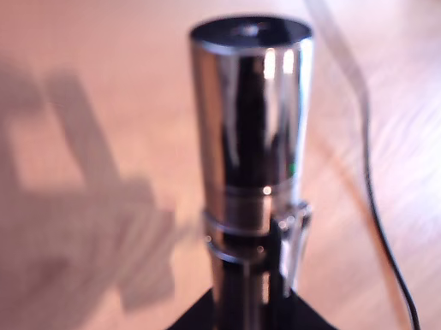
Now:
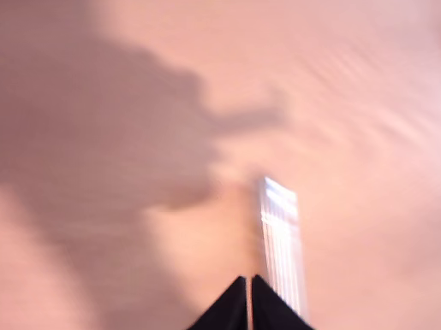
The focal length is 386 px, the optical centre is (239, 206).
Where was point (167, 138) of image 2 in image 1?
out of view
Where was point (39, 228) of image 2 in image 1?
out of view
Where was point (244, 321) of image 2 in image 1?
on the gripper
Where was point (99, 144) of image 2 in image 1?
out of view
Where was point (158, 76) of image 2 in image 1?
out of view
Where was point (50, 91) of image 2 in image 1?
out of view
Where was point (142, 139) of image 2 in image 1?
out of view
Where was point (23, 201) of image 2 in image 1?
out of view
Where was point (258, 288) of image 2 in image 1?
on the gripper
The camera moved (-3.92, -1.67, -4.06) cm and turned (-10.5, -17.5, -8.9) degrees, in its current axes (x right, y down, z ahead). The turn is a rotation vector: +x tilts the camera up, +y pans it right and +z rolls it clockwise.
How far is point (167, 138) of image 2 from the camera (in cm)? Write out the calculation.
In image 1: out of view, so can't triangulate
Estimated depth ≈ 22.2 cm
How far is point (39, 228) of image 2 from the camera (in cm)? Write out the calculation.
In image 1: out of view, so can't triangulate
Estimated depth ≈ 21.4 cm
